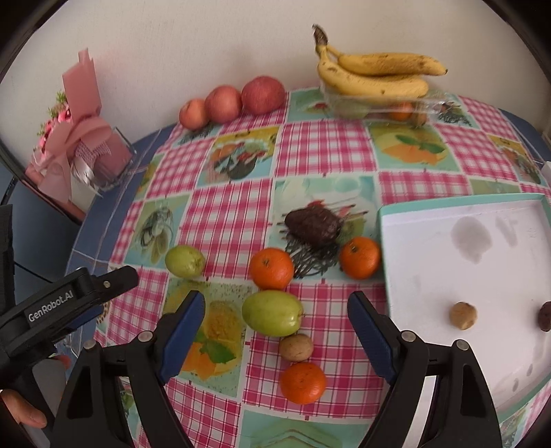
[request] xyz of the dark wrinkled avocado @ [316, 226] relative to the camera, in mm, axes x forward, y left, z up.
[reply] (175, -35, 9)
